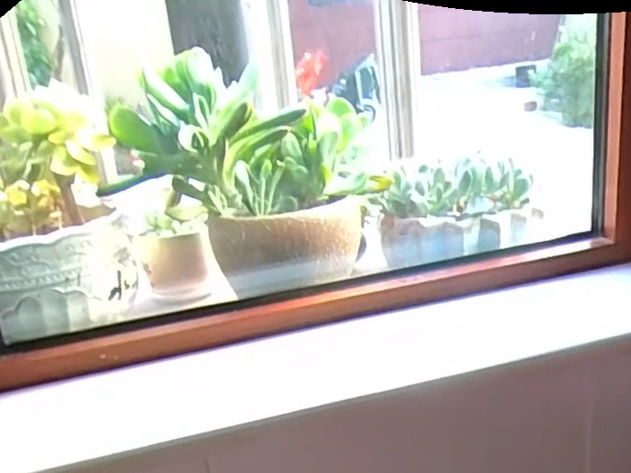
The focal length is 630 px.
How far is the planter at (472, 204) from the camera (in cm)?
82.5
